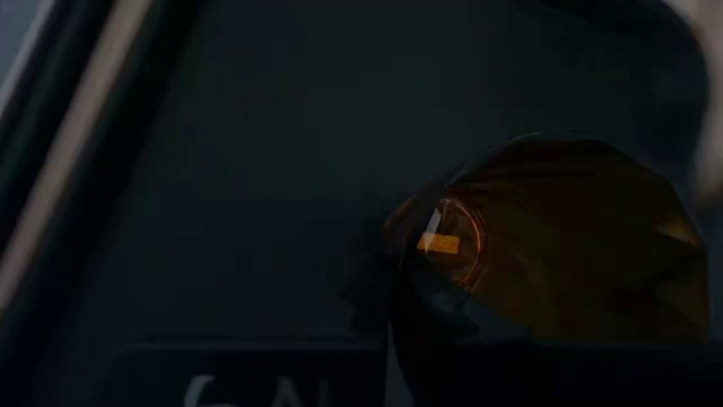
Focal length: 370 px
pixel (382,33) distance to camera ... 221 mm.
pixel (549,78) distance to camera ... 232 mm.
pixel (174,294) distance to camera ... 199 mm.
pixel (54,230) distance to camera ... 195 mm.
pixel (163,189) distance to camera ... 205 mm.
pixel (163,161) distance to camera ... 206 mm.
